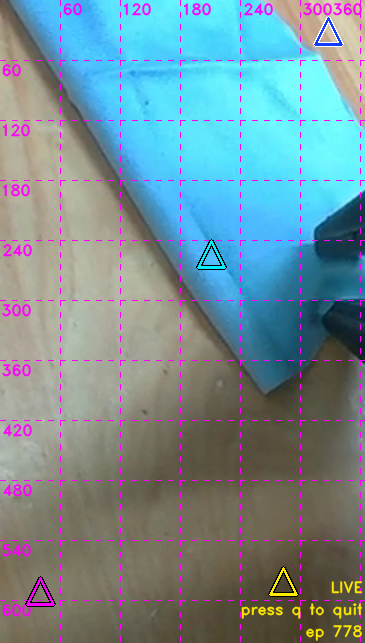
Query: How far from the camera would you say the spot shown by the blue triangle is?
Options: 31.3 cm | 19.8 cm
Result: 19.8 cm
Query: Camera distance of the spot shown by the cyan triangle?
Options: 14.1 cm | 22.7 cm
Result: 14.1 cm
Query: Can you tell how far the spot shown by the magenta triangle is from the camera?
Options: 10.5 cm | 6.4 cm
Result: 10.5 cm
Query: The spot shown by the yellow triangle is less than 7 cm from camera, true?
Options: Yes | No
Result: No
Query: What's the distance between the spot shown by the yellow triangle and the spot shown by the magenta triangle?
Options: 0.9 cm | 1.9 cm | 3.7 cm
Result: 3.7 cm
